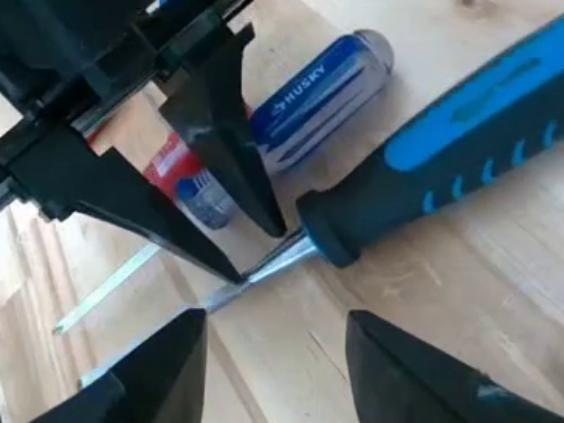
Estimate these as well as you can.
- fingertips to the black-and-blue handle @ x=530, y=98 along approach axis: 59 millimetres
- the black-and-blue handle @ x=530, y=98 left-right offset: Right: 79 millimetres
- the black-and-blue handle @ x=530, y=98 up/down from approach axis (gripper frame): Up: 43 millimetres
